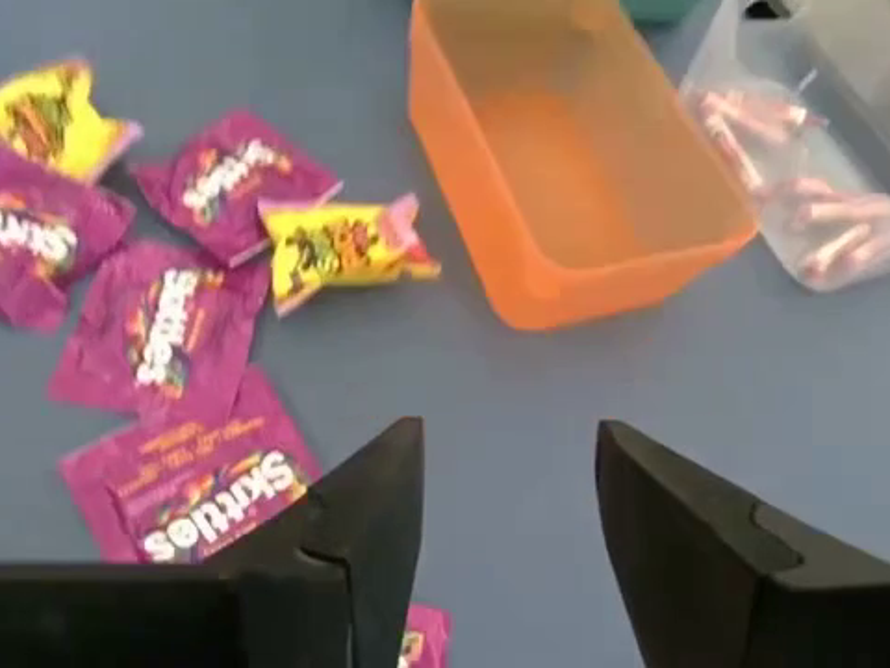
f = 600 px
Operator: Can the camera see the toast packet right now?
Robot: No.
Operator: Locate a magenta packet with one point.
Robot: [190, 492]
